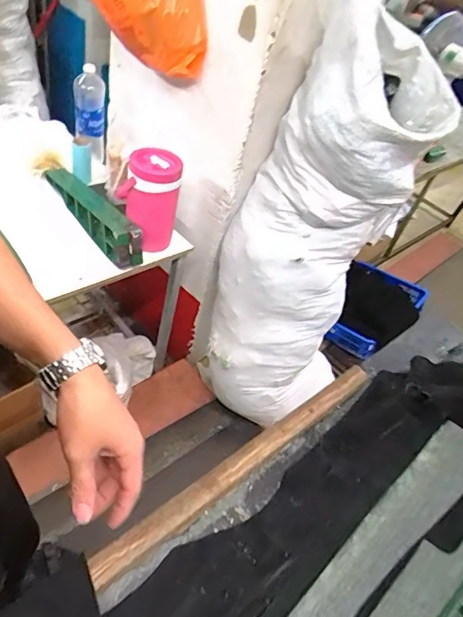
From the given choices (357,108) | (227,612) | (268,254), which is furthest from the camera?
(268,254)

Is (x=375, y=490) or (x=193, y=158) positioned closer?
(x=375, y=490)

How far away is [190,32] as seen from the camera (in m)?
1.132

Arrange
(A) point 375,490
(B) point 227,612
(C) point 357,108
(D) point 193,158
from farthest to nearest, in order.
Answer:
(D) point 193,158
(C) point 357,108
(A) point 375,490
(B) point 227,612

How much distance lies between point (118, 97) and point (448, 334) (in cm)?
132.8

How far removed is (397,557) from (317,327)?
0.888 metres

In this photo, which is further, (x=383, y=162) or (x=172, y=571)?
(x=383, y=162)

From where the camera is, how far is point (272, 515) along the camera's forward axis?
1.656 feet

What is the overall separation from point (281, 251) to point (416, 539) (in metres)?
0.859

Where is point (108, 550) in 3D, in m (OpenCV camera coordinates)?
(-0.118, 0.233, 0.427)

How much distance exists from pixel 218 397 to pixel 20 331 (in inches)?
48.42

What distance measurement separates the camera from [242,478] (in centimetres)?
52.5

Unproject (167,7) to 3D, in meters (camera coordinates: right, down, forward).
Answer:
(-0.158, -0.738, 1.076)

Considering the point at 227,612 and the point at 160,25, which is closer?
the point at 227,612

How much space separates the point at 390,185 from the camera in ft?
3.730

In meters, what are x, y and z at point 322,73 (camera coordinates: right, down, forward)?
(0.223, -0.580, 1.098)

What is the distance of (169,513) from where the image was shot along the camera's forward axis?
0.466m

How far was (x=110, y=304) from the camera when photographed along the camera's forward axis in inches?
78.48

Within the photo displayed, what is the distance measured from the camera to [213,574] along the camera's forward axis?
452 mm

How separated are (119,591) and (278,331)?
97.2 centimetres

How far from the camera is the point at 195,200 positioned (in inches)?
58.13

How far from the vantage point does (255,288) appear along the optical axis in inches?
51.65

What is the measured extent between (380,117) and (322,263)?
404 millimetres
